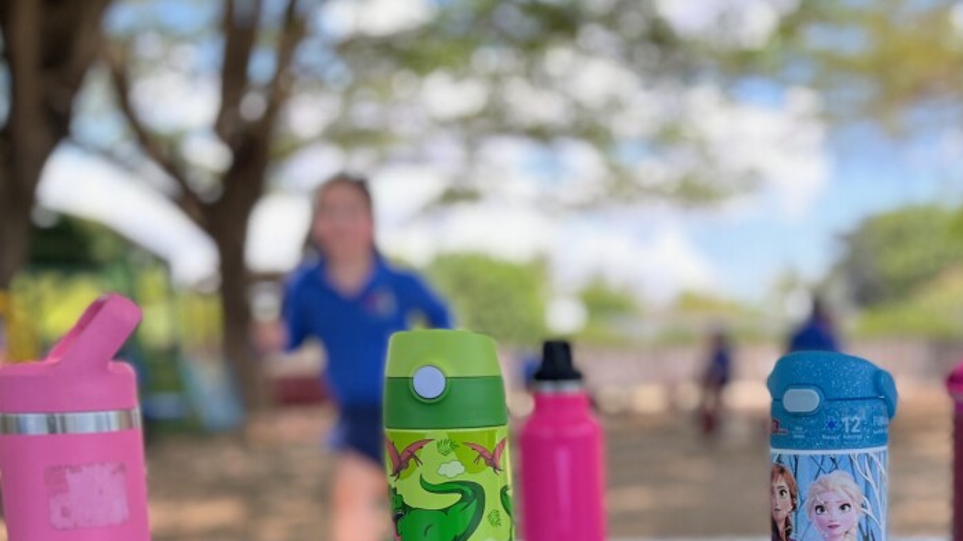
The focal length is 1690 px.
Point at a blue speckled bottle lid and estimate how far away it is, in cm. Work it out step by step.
Pixel: (830, 402)
Opposite edges: (770, 401), (896, 405)
Apparent span = √((896 - 770)² + (405 - 401)²) = 126 px
Real span ≈ 7.4 cm
Depth = focal length · real span / apparent span = 1690 · 7.4 / 126 = 99.3 cm
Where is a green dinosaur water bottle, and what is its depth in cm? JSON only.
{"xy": [449, 510], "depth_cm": 97.9}
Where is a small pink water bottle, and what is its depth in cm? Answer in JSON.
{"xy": [562, 464], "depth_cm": 138.7}
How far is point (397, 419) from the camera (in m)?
0.991
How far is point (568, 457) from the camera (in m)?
1.381
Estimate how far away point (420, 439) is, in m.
0.985
